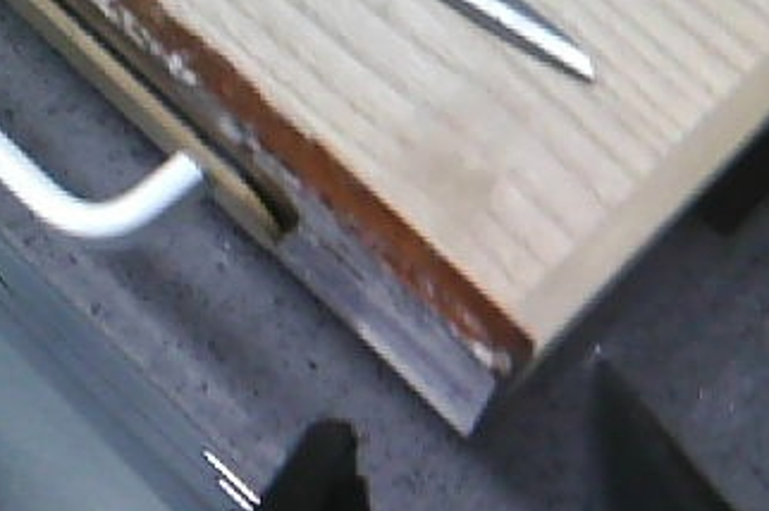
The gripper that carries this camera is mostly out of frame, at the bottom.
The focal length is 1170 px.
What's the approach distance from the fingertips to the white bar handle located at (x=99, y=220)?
12 cm
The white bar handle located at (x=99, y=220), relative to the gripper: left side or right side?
Left
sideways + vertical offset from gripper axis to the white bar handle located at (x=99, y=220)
8 cm to the left; 2 cm down
